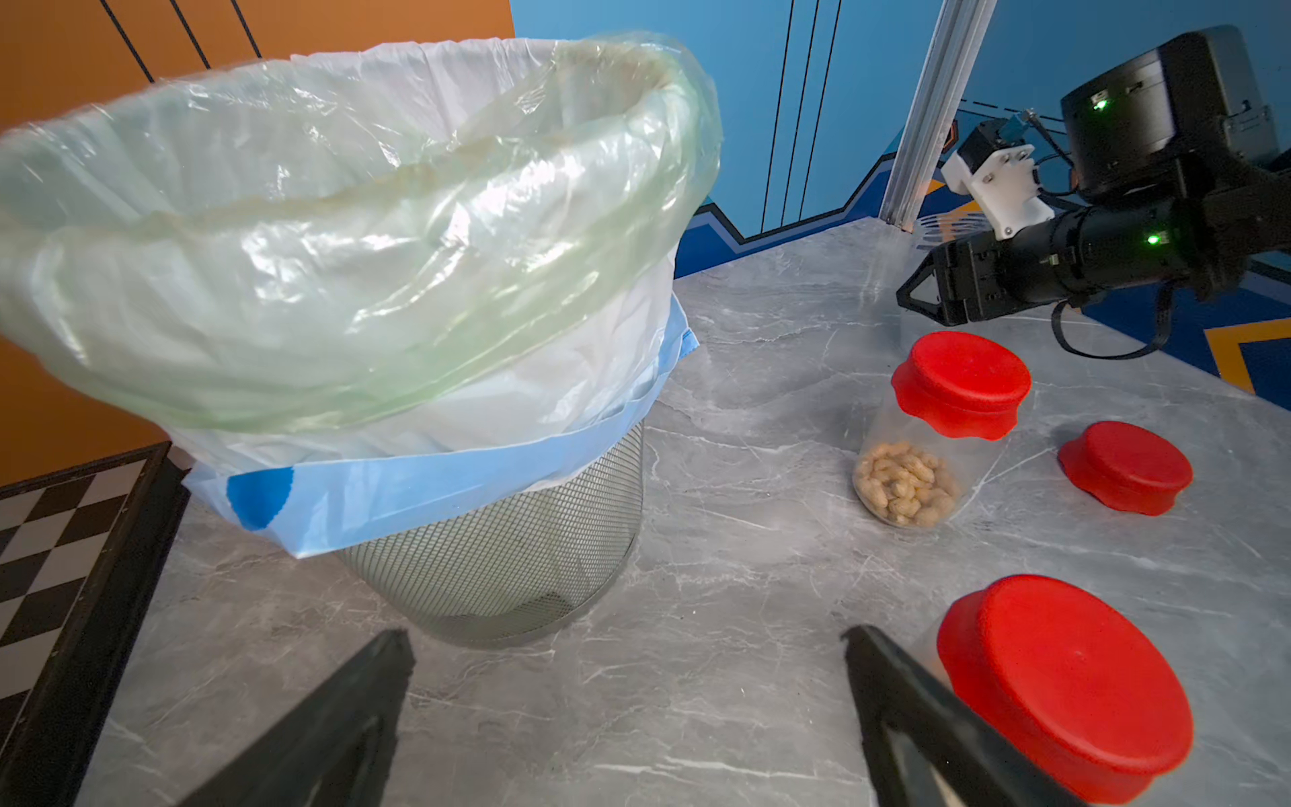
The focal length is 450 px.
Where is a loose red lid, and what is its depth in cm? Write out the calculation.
Pixel: (1124, 465)
Opposite edges: (1101, 503), (1148, 431)
Size in pixels = sqrt((1148 - 1101)^2 + (503 - 431)^2) = 86 px
True size: about 7.0 cm
Depth = focal length * true size / size in pixels = 450 * 7.0 / 86 = 36.6 cm
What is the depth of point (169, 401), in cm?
11.1
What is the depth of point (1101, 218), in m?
0.30
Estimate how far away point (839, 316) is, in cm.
54.9
